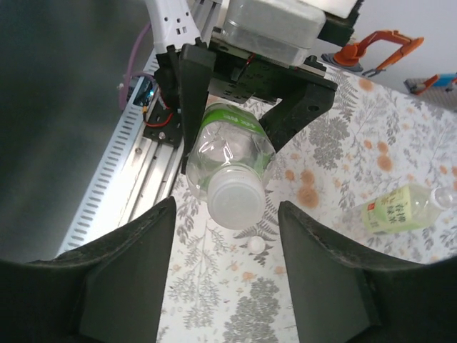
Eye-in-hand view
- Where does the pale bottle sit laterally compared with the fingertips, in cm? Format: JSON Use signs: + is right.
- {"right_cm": 25.0}
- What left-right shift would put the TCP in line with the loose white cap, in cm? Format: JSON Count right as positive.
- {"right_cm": 4.6}
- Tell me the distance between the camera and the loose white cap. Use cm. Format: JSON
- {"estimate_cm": 49.4}
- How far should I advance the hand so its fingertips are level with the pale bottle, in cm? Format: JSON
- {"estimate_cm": 13.9}
